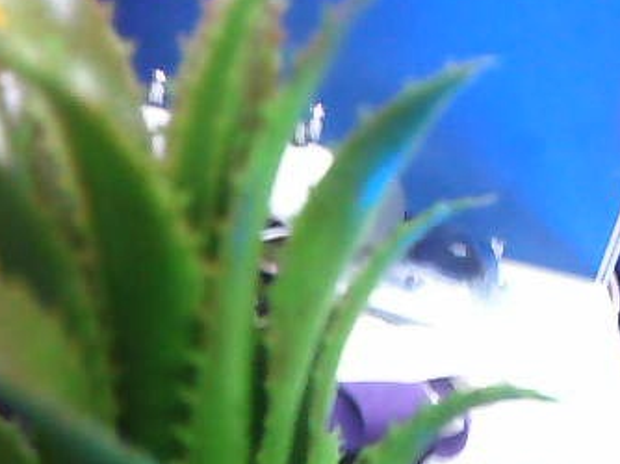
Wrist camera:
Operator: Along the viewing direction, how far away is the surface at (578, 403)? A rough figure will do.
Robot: About 44 cm.
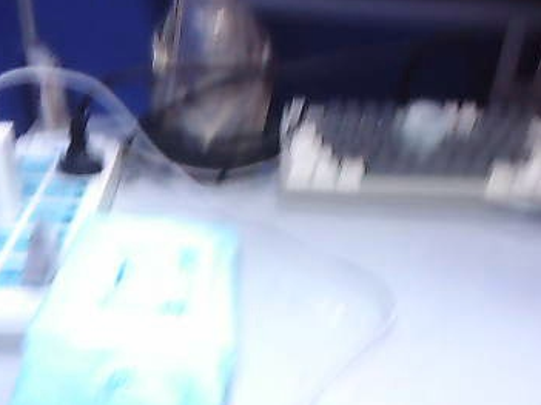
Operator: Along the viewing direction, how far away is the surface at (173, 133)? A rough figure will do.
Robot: About 73 cm.
